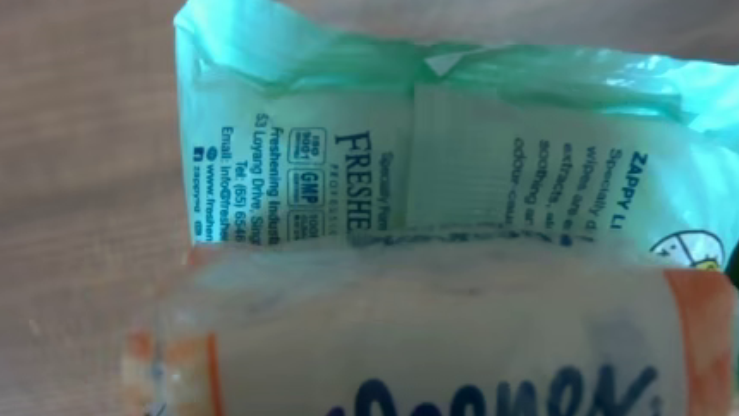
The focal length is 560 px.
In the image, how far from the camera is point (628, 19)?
0.160 m

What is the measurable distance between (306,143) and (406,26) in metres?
0.094

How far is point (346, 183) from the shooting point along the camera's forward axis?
8.8 cm

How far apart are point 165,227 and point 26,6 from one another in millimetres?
78

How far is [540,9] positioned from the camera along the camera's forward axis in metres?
0.163

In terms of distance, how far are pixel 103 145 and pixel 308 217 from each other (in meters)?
0.131

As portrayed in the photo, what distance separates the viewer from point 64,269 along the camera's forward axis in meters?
0.204

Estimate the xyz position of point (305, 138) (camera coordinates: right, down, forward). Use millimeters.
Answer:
(-10, -11, 89)

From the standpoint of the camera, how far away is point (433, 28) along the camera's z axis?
0.168 m

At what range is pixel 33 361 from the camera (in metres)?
0.215

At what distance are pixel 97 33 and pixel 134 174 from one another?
4.4 centimetres

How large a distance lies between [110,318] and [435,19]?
0.153 meters

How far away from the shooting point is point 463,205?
0.090m

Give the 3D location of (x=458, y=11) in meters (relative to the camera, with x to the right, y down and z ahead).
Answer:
(0.026, -0.058, 0.166)

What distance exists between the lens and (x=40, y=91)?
0.189 m

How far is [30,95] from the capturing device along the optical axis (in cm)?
19.0

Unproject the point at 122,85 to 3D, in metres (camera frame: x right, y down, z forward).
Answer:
(-0.077, -0.038, 0.185)
